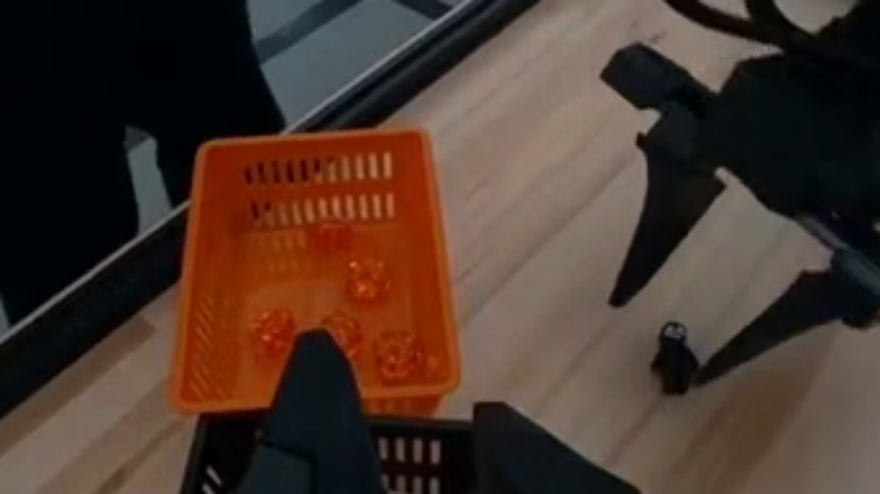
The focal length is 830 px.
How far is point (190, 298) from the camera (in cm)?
35.2
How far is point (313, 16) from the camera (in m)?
2.063
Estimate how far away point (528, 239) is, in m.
0.446
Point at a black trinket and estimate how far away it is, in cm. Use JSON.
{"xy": [674, 357], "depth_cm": 38.5}
